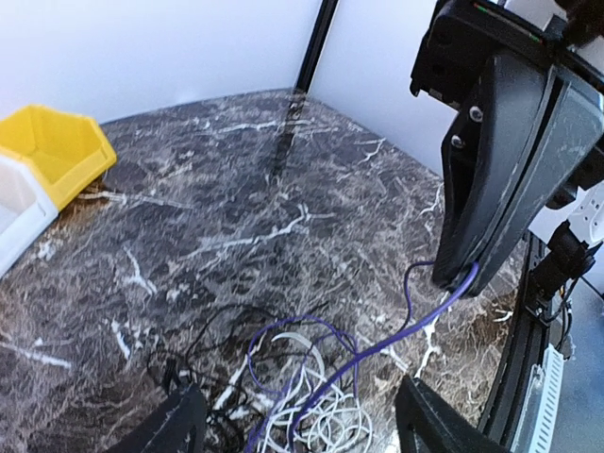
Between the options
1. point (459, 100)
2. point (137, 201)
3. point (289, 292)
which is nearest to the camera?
point (459, 100)

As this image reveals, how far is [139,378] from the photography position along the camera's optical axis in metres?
0.23

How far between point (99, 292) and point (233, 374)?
154mm

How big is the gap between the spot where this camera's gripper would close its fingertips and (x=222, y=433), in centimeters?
17.8

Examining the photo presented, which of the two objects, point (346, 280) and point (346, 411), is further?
point (346, 280)

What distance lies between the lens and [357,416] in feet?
0.84

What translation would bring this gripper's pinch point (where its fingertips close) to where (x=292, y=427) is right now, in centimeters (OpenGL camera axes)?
(-0.4, -11.0, -13.8)

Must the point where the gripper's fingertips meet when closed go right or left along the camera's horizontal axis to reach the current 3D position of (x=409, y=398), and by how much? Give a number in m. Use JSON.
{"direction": "right", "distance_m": 0.030}

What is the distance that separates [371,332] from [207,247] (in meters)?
0.20

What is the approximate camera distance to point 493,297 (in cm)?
42.4

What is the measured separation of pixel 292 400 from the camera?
25.6 centimetres

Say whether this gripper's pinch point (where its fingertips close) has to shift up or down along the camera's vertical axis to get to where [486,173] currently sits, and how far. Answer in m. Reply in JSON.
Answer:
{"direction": "up", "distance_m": 0.070}

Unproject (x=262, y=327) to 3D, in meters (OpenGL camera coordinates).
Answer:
(-0.030, -0.097, -0.303)

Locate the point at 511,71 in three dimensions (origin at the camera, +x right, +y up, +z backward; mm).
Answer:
(69, 49, -78)

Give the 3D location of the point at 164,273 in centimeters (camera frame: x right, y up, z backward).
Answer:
(-13.4, -4.7, -31.5)

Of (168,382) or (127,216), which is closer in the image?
(168,382)

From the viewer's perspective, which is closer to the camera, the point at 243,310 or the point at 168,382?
the point at 168,382

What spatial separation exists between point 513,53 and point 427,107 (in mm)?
708

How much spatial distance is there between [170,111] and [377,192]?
0.41m

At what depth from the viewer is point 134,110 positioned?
21.98 inches

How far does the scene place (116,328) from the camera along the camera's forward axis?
10.07 inches

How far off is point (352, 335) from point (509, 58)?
29.7 centimetres

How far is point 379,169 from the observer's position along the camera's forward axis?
0.61 metres

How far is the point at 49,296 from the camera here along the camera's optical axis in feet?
0.82

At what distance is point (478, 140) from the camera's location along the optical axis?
0.11 metres

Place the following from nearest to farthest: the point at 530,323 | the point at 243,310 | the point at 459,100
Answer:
the point at 459,100
the point at 243,310
the point at 530,323

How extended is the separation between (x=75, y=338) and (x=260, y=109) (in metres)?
0.57
